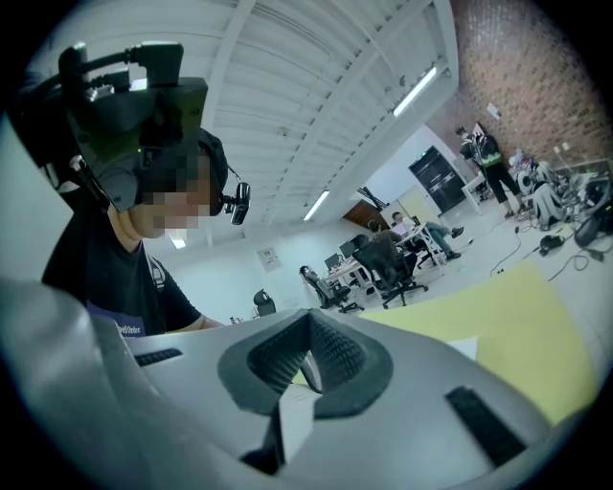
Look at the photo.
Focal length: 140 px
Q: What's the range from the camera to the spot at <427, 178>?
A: 6.05m
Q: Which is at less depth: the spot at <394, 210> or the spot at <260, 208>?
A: The spot at <260, 208>
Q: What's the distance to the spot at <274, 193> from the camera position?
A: 3.16m
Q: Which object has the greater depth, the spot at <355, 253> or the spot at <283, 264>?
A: The spot at <283, 264>
